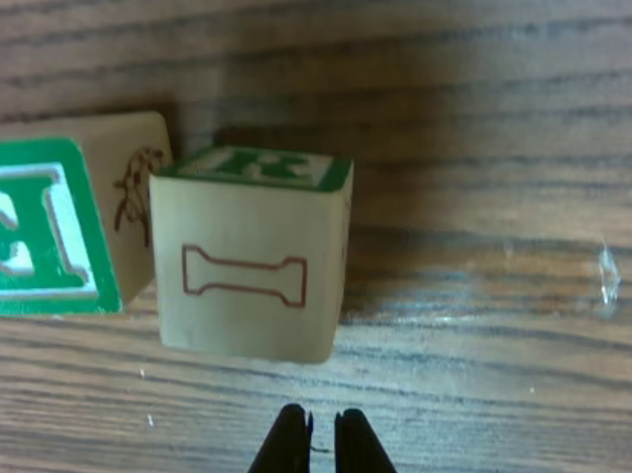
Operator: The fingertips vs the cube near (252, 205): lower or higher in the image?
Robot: lower
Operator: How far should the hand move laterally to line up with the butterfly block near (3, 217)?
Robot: 54 mm to the left
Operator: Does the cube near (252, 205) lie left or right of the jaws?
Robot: left
